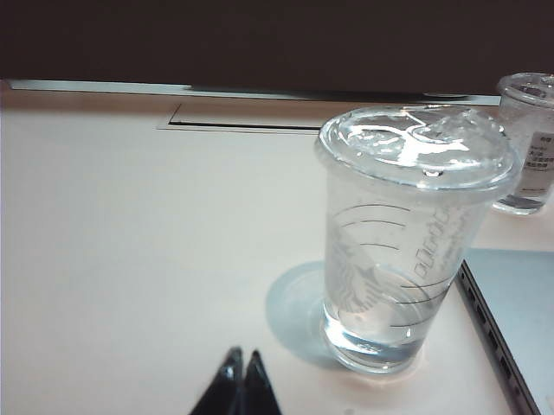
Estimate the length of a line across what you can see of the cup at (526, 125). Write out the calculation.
Actual size ≈ 15.0 cm
Edge pixels: (523, 215), (528, 73)
Apparent size = √((528 - 523)² + (215 - 73)²) = 142 px
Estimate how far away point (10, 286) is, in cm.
30.0
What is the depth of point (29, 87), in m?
0.702
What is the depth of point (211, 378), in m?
0.244
